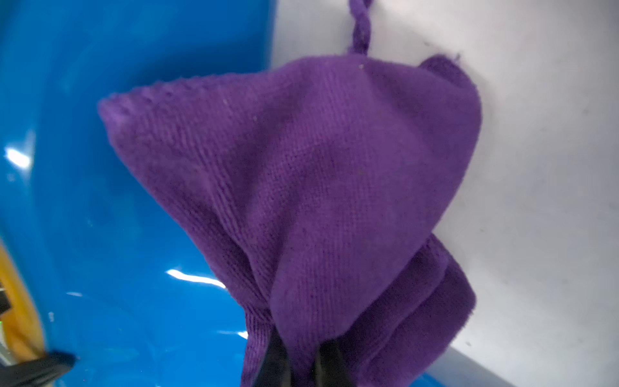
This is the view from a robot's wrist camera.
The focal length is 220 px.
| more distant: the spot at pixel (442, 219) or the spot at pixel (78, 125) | spot at pixel (442, 219) |
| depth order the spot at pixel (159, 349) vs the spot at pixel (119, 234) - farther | spot at pixel (159, 349) |
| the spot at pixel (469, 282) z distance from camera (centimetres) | 10.2 |
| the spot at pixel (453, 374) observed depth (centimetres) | 11.1 |
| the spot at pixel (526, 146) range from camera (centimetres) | 8.7 |
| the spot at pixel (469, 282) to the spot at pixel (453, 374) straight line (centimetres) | 4.9 |
